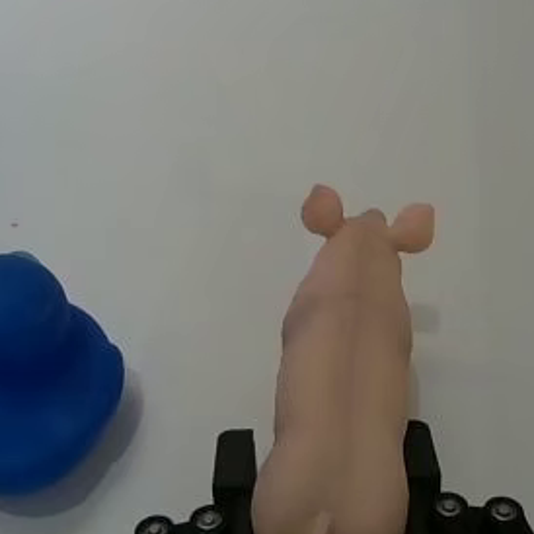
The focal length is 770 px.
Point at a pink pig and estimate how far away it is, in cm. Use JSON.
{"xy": [332, 488], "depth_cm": 14.7}
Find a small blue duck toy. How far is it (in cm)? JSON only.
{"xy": [20, 390], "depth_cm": 16.8}
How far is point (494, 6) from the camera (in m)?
0.30
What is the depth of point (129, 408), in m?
0.20
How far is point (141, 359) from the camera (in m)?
0.20
